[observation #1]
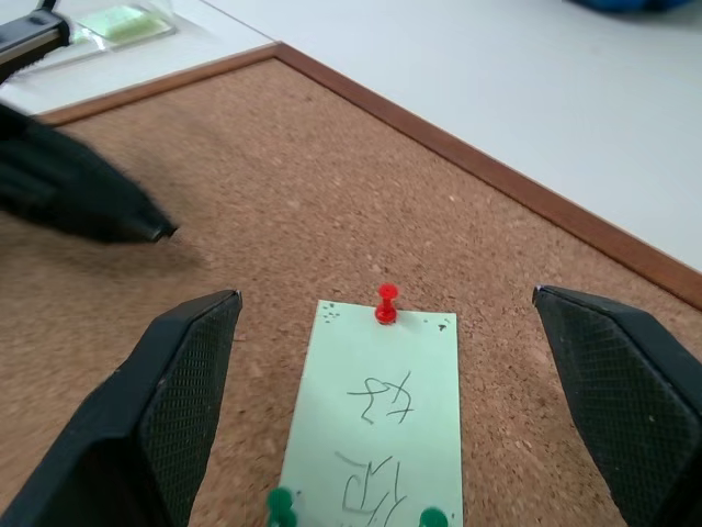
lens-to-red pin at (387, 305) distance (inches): 6
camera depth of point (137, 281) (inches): 7
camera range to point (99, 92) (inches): 11
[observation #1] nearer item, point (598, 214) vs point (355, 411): point (355, 411)
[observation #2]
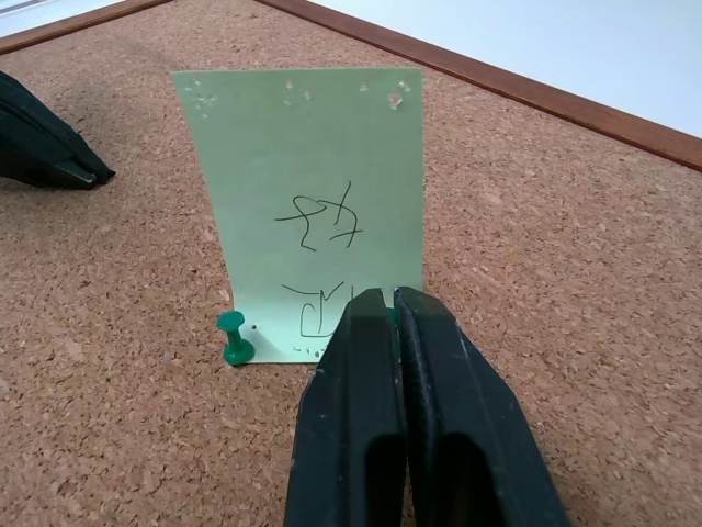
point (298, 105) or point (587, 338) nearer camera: point (298, 105)
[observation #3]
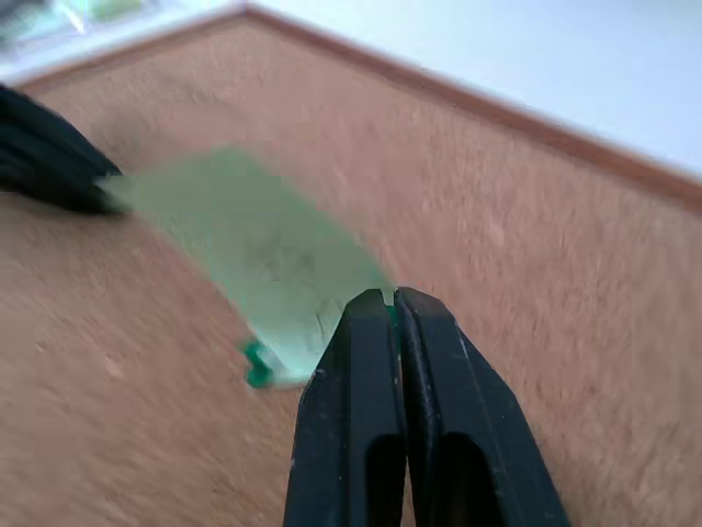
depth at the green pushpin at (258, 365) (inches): 5
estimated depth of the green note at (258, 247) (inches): 6
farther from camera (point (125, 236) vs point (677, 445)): point (125, 236)
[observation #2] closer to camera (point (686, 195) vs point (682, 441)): point (682, 441)
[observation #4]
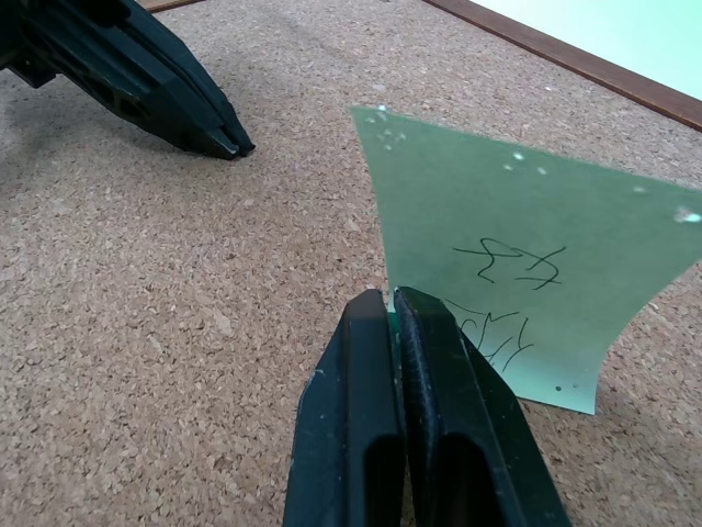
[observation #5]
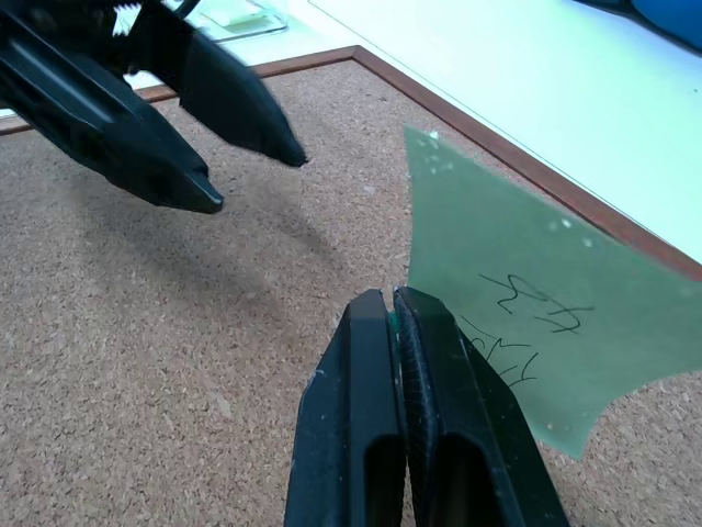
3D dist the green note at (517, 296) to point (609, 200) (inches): 7
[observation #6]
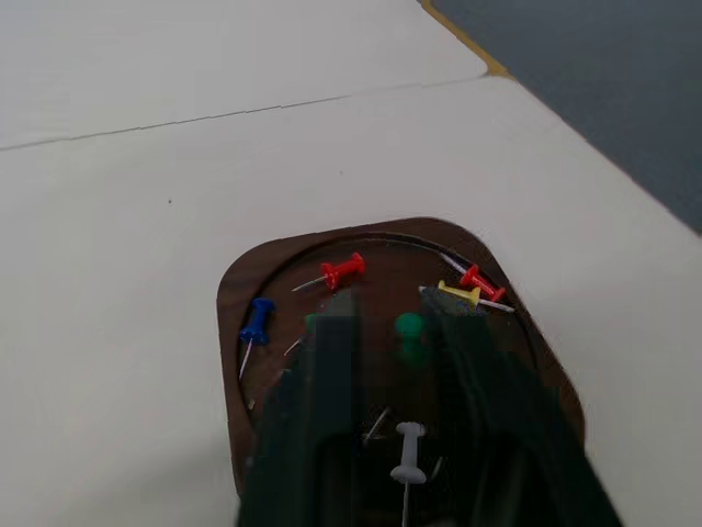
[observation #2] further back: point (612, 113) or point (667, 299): point (612, 113)
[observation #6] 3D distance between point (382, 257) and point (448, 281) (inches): 1
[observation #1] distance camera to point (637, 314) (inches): 3
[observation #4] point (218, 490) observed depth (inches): 3
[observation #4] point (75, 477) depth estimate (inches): 4
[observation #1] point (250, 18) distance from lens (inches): 16
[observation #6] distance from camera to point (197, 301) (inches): 7
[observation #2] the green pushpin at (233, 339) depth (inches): 4
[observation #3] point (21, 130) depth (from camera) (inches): 6
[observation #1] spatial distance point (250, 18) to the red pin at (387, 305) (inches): 14
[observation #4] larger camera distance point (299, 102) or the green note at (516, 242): point (299, 102)
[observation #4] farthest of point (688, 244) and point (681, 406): point (681, 406)
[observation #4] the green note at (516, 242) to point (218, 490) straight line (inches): 3
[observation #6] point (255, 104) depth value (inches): 11
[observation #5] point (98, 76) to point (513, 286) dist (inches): 5
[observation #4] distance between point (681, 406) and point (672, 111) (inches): 5
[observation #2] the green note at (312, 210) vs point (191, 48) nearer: green note at (312, 210)
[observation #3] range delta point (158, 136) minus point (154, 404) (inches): 4
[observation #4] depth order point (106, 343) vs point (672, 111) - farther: point (672, 111)
